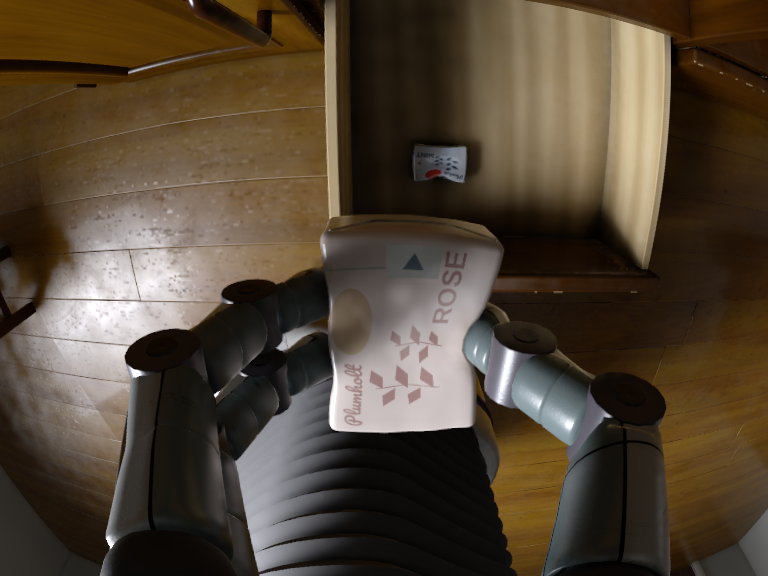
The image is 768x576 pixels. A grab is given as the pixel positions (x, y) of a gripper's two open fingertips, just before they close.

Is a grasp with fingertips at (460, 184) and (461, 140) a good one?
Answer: Yes

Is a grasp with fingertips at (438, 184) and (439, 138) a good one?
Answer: Yes

